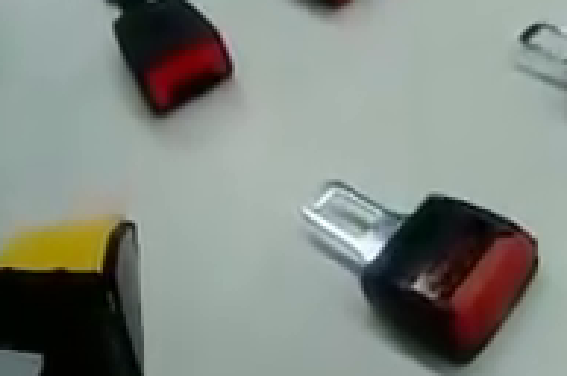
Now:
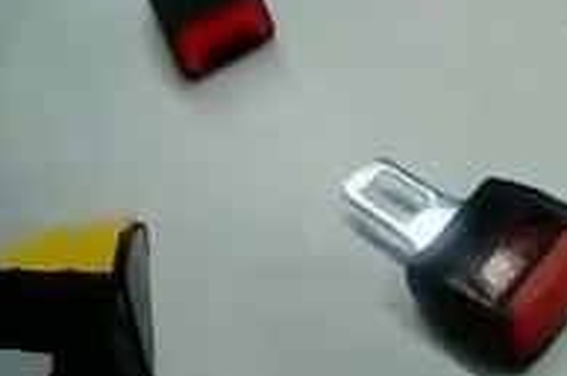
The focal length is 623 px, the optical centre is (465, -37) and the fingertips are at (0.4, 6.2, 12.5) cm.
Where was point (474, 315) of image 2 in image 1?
[422, 312]
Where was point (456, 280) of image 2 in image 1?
[405, 282]
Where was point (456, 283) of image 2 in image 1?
[405, 285]
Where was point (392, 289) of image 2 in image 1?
[348, 296]
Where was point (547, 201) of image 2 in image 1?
[481, 213]
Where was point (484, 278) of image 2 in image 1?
[429, 279]
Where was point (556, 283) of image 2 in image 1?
[493, 284]
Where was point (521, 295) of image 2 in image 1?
[462, 293]
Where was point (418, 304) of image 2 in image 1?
[372, 306]
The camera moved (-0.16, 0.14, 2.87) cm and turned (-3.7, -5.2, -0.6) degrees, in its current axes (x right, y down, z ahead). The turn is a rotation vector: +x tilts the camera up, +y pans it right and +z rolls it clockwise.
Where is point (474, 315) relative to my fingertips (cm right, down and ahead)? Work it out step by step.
In image 1: (422, 312)
Lens distortion: too large to triangulate
Depth by eye ≈ 15.8 cm
Right of the camera ≈ 0.3 cm
Down from the camera ≈ 10.1 cm
From the fingertips = (right, down, depth) - fingertips = (0.3, 10.1, 15.8) - (0.4, 6.2, 12.5) = (-0.1, 3.9, 3.3) cm
Would closing now pinch that exact spot? no
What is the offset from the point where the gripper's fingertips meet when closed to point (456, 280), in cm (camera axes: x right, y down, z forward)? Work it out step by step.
In image 1: (405, 282)
Lens distortion: too large to triangulate
Depth by eye ≈ 16.4 cm
Right of the camera ≈ -0.2 cm
Down from the camera ≈ 9.2 cm
From the fingertips = (right, down, depth) - fingertips = (-0.2, 9.2, 16.4) - (0.4, 6.2, 12.5) = (-0.6, 3.0, 3.9) cm
Would closing now pinch that exact spot? no
